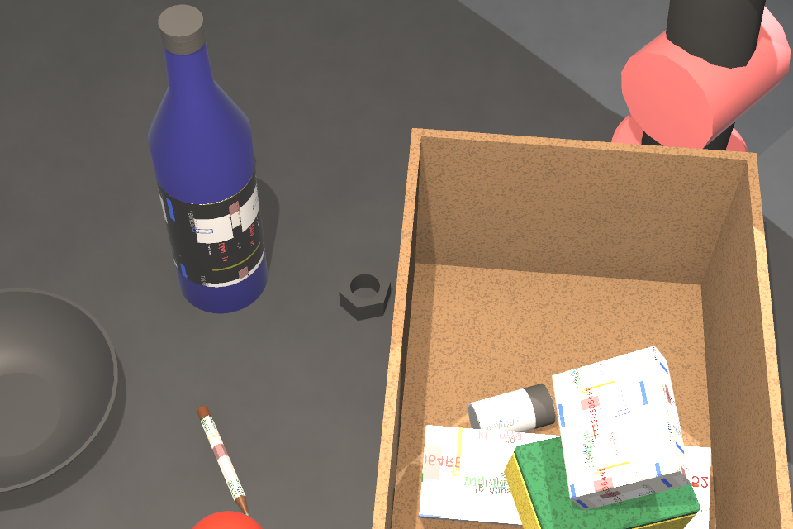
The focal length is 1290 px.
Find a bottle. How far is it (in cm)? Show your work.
Position in the image: (206, 175)
Edge pixels: (154, 169), (253, 148)
Span in pixels = √((253 − 154)² + (169 − 148)²) = 101 px
Physical span ≈ 7.4 cm
Distance from the camera = focal length × physical span ÷ span in pixels = 1290 × 7.4 ÷ 101 = 94.5 cm
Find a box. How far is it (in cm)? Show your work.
Position in the image: (619, 429)
Edge pixels: (604, 361), (632, 498)
Span in pixels = √((632 − 604)² + (498 − 361)²) = 140 px
Physical span ≈ 9.3 cm
Distance from the camera = focal length × physical span ÷ span in pixels = 1290 × 9.3 ÷ 140 = 85.7 cm
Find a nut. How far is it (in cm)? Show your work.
Position in the image: (364, 305)
Edge pixels: (365, 267), (365, 318)
Span in pixels = 318 − 267 = 51 px
Physical span ≈ 4.4 cm
Distance from the camera = focal length × physical span ÷ span in pixels = 1290 × 4.4 ÷ 51 = 111.3 cm
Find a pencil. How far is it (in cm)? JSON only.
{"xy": [222, 458], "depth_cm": 100.1}
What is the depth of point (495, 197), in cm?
103.3
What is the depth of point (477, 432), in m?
0.93
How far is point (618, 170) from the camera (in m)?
0.99
